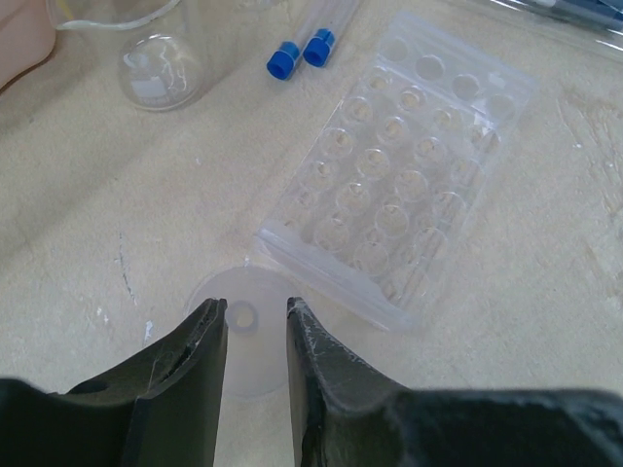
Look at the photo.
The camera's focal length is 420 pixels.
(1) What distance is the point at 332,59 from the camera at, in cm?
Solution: Somewhere near 24 centimetres.
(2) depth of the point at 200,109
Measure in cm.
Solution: Looks like 22 centimetres.
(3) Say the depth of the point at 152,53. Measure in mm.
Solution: Somewhere near 224 millimetres.
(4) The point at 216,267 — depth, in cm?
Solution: I'd estimate 20 centimetres.
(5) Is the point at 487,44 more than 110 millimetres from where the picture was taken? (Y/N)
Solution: Y
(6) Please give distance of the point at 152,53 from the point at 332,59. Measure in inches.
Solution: Looks like 4 inches.
